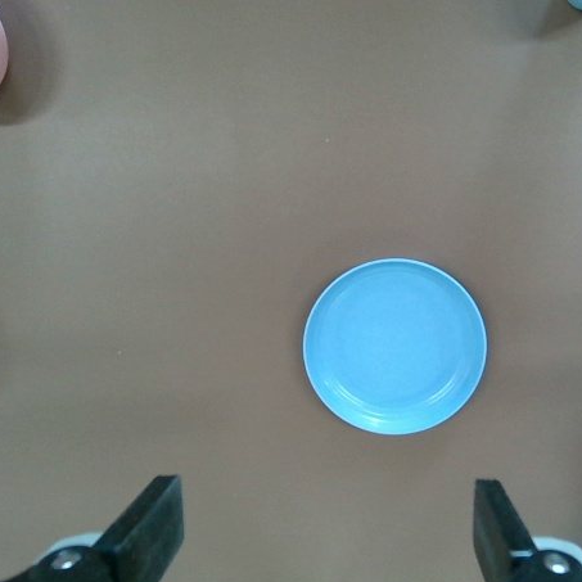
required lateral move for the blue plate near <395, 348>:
right
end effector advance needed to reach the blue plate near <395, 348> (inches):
15.5
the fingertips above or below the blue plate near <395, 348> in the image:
below
